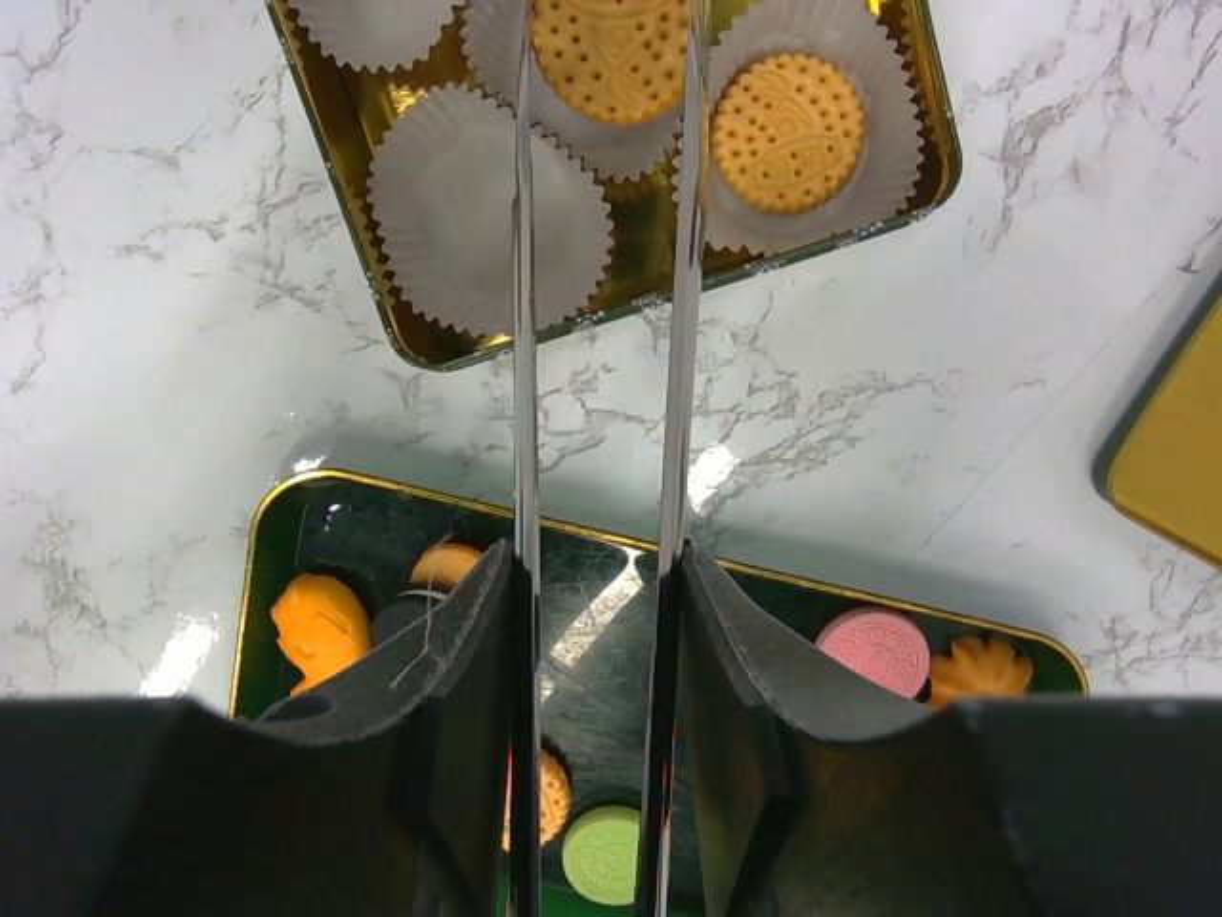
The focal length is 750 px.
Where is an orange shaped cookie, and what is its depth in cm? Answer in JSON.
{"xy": [978, 669], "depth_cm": 28.3}
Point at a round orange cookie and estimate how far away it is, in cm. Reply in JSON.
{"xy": [787, 119], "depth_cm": 23.4}
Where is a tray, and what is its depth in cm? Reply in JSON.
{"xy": [354, 106], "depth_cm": 22.9}
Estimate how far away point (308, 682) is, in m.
0.290
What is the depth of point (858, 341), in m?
0.268
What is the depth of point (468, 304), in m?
0.240
